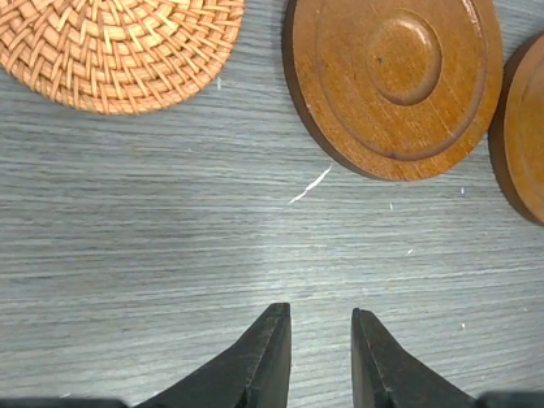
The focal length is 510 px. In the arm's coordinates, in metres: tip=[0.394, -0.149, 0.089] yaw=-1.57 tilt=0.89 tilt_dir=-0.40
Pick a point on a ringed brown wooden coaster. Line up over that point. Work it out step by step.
Ringed brown wooden coaster: at (393, 47)
Going straight down, the gripper lands at: (243, 285)
Gap right in the image ≈ 0.064 m
Gap up in the image ≈ 0.103 m
Image right, in the arm's axes = (cos(yaw), sin(yaw)) = (cos(-1.57), sin(-1.57)) = (0.001, -1.000)
Image up, in the arm's axes = (-sin(yaw), cos(yaw)) = (1.000, 0.001)
Move = gap right * image right + gap up * image up = 0.064 * (0.001, -1.000) + 0.103 * (1.000, 0.001) = (0.103, -0.064) m
New position = tip + move = (0.394, -0.149) + (0.103, -0.064) = (0.497, -0.213) m
Length of the move = sqrt(0.103^2 + (-0.064)^2) = 0.121 m
Lined up to begin with (within 0.02 m)? 0.121 >= 0.02, so no
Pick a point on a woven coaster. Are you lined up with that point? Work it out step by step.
Woven coaster: at (107, 27)
Going straight down, the gripper lands at: (243, 285)
Gap right in the image ≈ -0.052 m
Gap up in the image ≈ 0.093 m
Image right, in the arm's axes = (cos(yaw), sin(yaw)) = (cos(-1.57), sin(-1.57)) = (0.001, -1.000)
Image up, in the arm's axes = (-sin(yaw), cos(yaw)) = (1.000, 0.001)
Move = gap right * image right + gap up * image up = -0.052 * (0.001, -1.000) + 0.093 * (1.000, 0.001) = (0.093, 0.052) m
New position = tip + move = (0.394, -0.149) + (0.093, 0.052) = (0.487, -0.097) m
Length of the move = sqrt(0.093^2 + 0.052^2) = 0.107 m
Lined up (within 0.02 m)? 0.107 >= 0.02, so no
